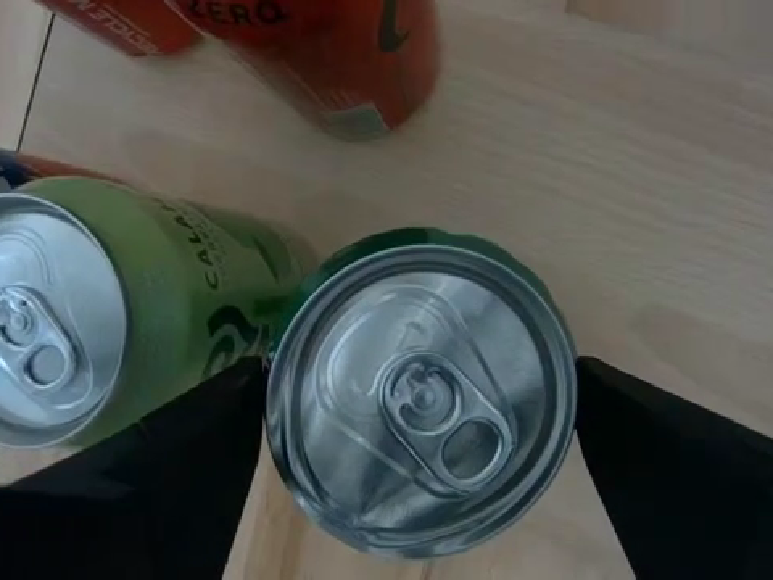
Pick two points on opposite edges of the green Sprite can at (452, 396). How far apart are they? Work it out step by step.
Physical size ≈ 5.5 cm
Edges: (269, 378), (573, 408)
Apparent size = sqrt((573 - 269)^2 + (408 - 378)^2) = 305 px
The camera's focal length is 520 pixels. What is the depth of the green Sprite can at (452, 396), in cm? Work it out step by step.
Depth = focal length * physical size / apparent size = 520 * 5.5 / 305 = 9.4 cm
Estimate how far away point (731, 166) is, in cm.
19.3
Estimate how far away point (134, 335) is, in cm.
11.0
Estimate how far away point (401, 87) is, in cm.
17.5
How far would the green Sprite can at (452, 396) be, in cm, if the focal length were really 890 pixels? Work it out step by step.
Depth = focal length * physical size / apparent size = 890 * 5.5 / 305 = 16.0 cm
